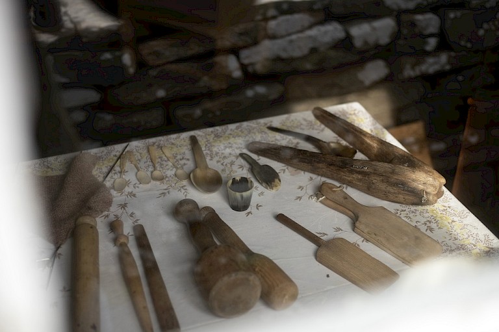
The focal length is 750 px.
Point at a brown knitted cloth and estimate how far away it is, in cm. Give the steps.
Location: (71, 197)
Opposite edges: (45, 237), (97, 158)
Span in the image = sqrt((97 - 45)^2 + (237 - 158)^2) = 95 px
True span ≈ 20.6 cm
Depth = focal length * true span / span in the image = 750 * 20.6 / 95 = 162.6 cm
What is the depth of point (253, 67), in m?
1.80
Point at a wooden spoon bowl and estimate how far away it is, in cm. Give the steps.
Location: (203, 171)
Opposite edges: (191, 136), (211, 192)
Span in the image = sqrt((211 - 191)^2 + (192 - 136)^2) = 59 px
True span ≈ 14.0 cm
Depth = focal length * true span / span in the image = 750 * 14.0 / 59 = 178.0 cm
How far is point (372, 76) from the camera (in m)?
1.87
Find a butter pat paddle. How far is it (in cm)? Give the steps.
Location: (383, 228)
Opposite edges: (320, 190), (433, 256)
Span in the image = sqrt((433 - 320)^2 + (256 - 190)^2) = 131 px
True span ≈ 27.5 cm
Depth = focal length * true span / span in the image = 750 * 27.5 / 131 = 157.4 cm
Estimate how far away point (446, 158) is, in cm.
176.3
